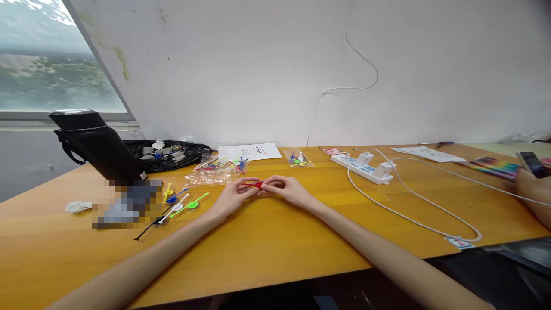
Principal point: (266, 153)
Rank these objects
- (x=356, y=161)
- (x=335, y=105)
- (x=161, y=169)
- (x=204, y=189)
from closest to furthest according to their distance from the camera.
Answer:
1. (x=204, y=189)
2. (x=161, y=169)
3. (x=356, y=161)
4. (x=335, y=105)

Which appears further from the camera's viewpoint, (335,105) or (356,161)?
(335,105)

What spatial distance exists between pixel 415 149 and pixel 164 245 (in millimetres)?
1180

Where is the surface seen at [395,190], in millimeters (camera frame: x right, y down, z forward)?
(413, 156, 435)

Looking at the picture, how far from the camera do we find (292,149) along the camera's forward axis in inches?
25.32

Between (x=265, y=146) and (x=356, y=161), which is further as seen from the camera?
(x=265, y=146)

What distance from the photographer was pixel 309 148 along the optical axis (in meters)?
0.741

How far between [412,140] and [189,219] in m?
1.248

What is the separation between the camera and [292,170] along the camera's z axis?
519 mm

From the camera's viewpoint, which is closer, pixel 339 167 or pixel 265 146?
pixel 339 167

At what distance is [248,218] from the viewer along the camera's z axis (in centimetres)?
31.2

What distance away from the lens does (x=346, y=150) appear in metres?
0.752

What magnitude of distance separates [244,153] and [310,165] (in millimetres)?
294

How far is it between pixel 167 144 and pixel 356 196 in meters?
0.782

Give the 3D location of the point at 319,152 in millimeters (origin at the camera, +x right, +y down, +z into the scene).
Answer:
(273, -6, 701)

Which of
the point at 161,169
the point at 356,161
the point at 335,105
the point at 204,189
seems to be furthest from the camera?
the point at 335,105

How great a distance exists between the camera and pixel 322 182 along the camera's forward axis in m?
0.459

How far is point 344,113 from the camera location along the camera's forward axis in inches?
25.66

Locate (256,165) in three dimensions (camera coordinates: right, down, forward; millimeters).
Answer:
(-39, 65, 548)

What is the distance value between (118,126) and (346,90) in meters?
1.099

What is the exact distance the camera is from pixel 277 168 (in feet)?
1.750

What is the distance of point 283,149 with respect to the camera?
65.9 cm

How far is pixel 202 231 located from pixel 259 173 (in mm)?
281
